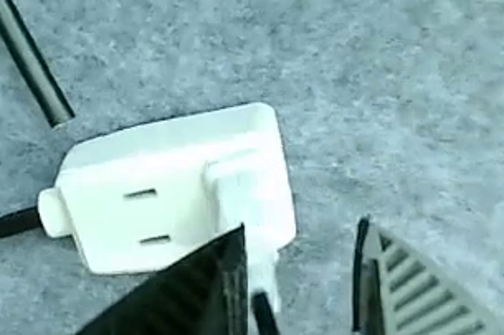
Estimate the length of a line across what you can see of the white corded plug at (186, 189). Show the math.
True size ≈ 5.2 cm
Endpoints: (61, 163), (292, 212)
Size in the image = √((292 − 61)² + (212 − 163)²) = 236 px
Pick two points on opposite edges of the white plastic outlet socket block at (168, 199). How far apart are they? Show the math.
True size ≈ 5.7 cm
Endpoints: (41, 223), (287, 177)
Size in the image = √((287 − 41)² + (223 − 177)²) = 250 px
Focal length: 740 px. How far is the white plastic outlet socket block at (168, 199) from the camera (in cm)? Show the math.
Distance from the camera = focal length × true size ÷ size in the image = 740 × 5.7 ÷ 250 = 16.9 cm
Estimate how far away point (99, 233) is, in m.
0.163
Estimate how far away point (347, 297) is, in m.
0.193
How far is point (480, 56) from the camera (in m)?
0.168
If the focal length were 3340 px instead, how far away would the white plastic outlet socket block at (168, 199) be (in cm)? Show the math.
Distance from the camera = focal length × true size ÷ size in the image = 3340 × 5.7 ÷ 250 = 76.2 cm
